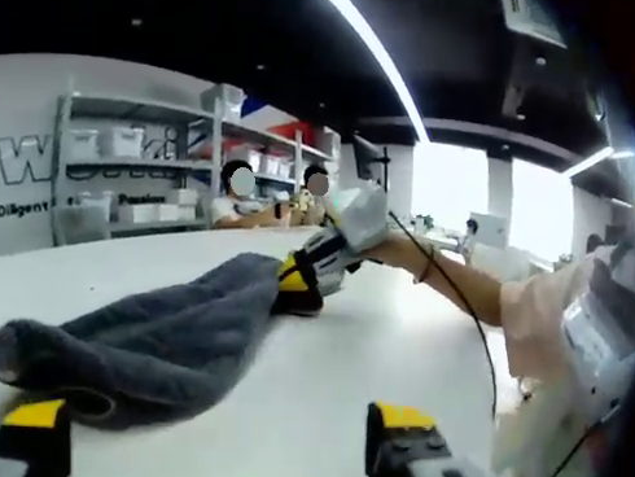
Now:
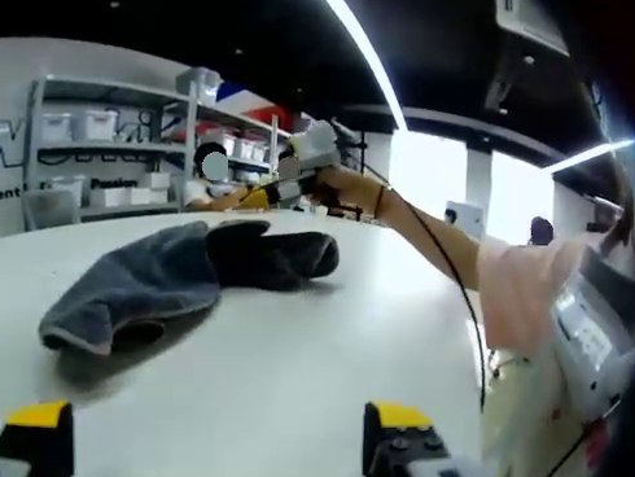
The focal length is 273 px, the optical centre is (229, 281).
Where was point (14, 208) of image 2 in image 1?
[43, 221]
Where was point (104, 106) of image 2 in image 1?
[130, 123]
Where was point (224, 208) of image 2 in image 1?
[253, 225]
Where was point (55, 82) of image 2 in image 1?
[81, 99]
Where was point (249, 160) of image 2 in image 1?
[275, 176]
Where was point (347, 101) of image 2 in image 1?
[368, 114]
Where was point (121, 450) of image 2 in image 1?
[169, 450]
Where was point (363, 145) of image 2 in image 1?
[386, 160]
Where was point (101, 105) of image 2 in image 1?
[128, 122]
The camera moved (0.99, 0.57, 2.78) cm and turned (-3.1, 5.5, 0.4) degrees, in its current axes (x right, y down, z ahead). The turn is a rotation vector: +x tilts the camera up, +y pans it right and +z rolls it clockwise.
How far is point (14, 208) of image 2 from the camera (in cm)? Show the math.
Same point in image 1: (43, 221)
Lens distortion: too large to triangulate
Estimated depth ~ 180.1 cm
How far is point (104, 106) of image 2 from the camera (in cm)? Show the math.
Same point in image 1: (130, 123)
Lens distortion: too large to triangulate
Estimated depth ~ 212.5 cm
